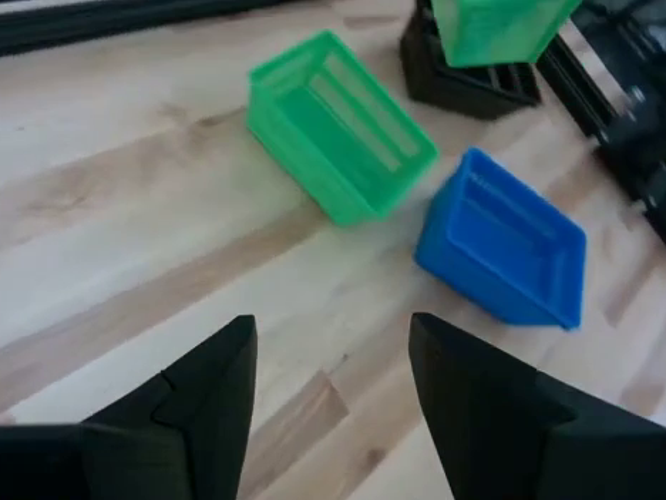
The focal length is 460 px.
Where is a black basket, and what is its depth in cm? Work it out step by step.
Position in the image: (483, 93)
Endpoints: (403, 35), (512, 110)
Apparent size = √((512 − 403)² + (110 − 35)²) = 132 px
Physical size ≈ 15.0 cm
Depth = focal length × physical size / apparent size = 460 × 15.0 / 132 = 52.3 cm
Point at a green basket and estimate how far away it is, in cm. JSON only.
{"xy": [329, 123], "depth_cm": 44.4}
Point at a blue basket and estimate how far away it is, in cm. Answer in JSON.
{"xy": [503, 245], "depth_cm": 47.4}
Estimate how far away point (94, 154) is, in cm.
33.6
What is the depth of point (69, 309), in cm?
29.3
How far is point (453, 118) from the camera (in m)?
0.536
